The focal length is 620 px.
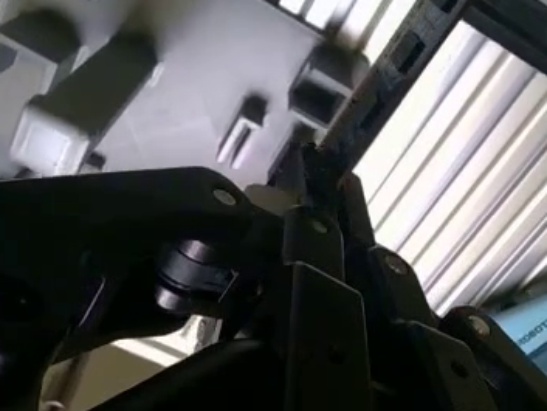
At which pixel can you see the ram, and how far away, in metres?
(414,37), 0.144 metres

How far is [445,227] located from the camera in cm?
42.8

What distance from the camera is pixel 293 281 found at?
0.093 metres

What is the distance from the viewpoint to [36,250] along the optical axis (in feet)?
0.261

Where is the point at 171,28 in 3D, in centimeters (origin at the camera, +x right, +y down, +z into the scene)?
(-6.0, -10.4, 36.4)

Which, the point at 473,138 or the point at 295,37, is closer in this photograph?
the point at 295,37

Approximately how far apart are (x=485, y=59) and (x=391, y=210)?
117 millimetres

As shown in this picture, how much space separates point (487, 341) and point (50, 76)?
0.307 m

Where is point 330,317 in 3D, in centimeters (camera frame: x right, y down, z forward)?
(0.8, 1.6, 8.8)

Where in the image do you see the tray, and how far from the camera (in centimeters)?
(186, 61), 37.3 centimeters

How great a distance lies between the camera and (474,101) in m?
0.382

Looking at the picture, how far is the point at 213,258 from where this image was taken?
10.5cm

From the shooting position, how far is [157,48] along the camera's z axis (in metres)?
0.370

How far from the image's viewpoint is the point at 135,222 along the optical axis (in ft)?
0.307

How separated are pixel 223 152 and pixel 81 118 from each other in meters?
0.129

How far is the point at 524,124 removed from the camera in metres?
0.388

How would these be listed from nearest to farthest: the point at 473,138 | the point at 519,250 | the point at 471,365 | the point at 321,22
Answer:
the point at 471,365
the point at 321,22
the point at 473,138
the point at 519,250

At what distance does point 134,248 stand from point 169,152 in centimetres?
31.5

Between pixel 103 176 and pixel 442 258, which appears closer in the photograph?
pixel 103 176
